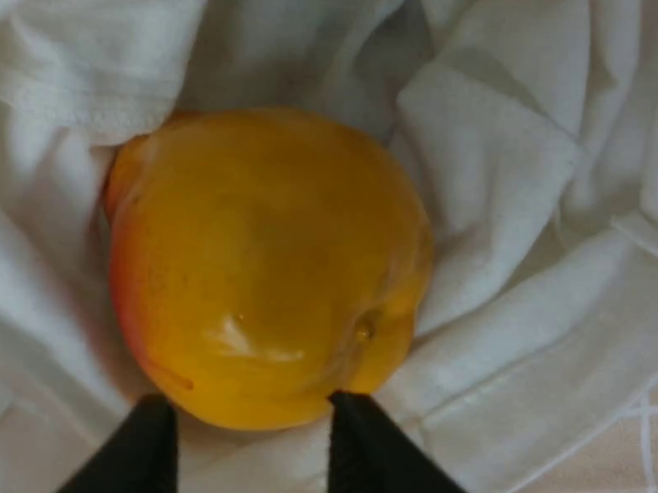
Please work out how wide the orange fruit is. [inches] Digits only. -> 3.0
